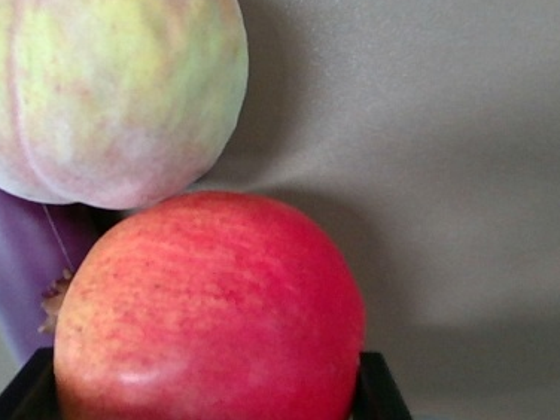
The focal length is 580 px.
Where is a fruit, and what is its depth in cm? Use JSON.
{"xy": [210, 323], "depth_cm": 12.2}
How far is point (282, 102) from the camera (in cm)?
17.5
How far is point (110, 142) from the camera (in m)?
0.127
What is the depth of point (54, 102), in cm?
12.3
